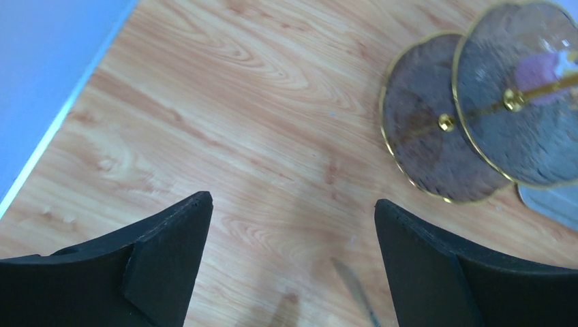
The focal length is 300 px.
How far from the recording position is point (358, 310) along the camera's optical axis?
0.389 m

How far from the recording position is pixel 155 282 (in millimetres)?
91

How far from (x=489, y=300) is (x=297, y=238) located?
330mm

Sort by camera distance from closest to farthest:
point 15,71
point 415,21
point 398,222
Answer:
point 398,222
point 15,71
point 415,21

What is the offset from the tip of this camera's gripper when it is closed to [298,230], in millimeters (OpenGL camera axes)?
(6, -65, -234)

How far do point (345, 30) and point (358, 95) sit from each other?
0.097 meters

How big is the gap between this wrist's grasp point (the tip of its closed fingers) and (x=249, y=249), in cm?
24.5

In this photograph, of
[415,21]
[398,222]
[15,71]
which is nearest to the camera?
[398,222]

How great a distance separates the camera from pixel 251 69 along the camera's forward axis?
0.390m

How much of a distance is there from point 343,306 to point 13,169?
0.429 metres

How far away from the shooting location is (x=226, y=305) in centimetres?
36.1

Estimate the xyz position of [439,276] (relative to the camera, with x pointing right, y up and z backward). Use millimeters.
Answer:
(41, -31, -83)

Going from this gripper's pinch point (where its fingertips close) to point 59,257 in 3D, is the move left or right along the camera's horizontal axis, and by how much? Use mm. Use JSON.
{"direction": "left", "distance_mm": 54}

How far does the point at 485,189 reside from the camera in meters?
0.401

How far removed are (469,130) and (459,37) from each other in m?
0.205

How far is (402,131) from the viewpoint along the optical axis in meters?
0.403

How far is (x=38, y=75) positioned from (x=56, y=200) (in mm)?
148

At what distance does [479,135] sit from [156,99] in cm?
37.4

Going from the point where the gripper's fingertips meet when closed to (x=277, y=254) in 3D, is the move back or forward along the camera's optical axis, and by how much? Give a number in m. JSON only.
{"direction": "forward", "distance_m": 0.227}

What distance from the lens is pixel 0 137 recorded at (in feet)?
1.064

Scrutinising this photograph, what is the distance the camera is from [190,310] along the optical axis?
1.160 feet

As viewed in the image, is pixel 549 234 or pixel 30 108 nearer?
pixel 30 108

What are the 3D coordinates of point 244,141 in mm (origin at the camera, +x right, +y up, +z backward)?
(-64, 33, -381)

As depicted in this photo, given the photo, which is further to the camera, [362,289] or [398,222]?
[362,289]

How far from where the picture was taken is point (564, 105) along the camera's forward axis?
0.323 meters

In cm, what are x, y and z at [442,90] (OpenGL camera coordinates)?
(21.8, 11.2, -42.8)
